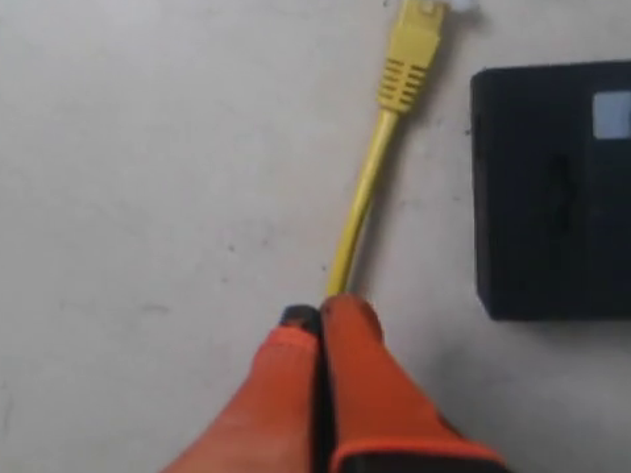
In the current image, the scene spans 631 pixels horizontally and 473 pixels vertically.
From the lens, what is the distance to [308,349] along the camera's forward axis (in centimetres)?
10.0

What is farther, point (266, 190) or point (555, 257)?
point (266, 190)

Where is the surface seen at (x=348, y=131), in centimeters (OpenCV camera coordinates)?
(0.8, -2.6, 15.9)

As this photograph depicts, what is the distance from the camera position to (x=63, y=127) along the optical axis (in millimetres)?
168

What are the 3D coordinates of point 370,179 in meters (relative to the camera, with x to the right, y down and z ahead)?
(0.013, -0.014, 0.155)

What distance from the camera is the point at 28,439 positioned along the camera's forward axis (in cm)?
18.4

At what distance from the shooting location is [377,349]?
9.9 centimetres

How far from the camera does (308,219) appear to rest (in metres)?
0.164

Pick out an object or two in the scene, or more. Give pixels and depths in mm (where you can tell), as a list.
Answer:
- black network box (607,208): 133 mm
- yellow ethernet cable (356,208)

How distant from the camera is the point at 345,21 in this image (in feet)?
0.508

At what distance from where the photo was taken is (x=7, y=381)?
0.596ft

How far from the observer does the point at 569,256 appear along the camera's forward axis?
13.5cm

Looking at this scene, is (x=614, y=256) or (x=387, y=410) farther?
(x=614, y=256)

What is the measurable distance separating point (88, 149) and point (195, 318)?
52mm

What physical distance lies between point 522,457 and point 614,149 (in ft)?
0.265

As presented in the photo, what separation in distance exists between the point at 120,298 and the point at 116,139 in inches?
1.65

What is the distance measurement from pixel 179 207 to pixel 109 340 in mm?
41

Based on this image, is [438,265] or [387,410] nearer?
[387,410]
